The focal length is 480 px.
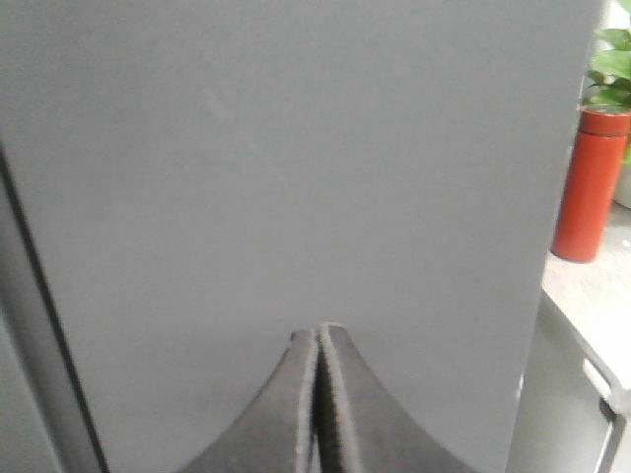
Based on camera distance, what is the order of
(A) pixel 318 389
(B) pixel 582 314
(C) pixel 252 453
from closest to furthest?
(C) pixel 252 453
(A) pixel 318 389
(B) pixel 582 314

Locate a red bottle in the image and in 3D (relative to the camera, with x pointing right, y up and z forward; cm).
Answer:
(590, 182), at (38.2, 6.1, 68.7)

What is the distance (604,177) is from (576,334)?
0.767 ft

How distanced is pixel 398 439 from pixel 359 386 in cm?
1.7

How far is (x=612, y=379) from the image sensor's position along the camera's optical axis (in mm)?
521

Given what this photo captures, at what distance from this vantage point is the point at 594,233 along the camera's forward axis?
28.84 inches

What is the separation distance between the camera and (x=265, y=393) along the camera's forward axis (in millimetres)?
83

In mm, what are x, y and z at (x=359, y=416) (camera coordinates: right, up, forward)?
(6, -30, 76)

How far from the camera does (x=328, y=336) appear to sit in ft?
0.355

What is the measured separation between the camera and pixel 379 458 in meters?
0.064

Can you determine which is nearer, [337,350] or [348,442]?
[348,442]

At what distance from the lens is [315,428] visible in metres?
0.096

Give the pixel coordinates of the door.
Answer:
[296,159]

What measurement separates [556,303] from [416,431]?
0.652 metres

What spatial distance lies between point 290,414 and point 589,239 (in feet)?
2.567

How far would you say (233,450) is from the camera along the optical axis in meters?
0.066

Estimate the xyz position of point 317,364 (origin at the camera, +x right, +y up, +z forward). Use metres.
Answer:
(0.000, -0.027, 0.096)

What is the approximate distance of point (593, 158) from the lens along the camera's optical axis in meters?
0.667

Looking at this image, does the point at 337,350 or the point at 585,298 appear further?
the point at 585,298
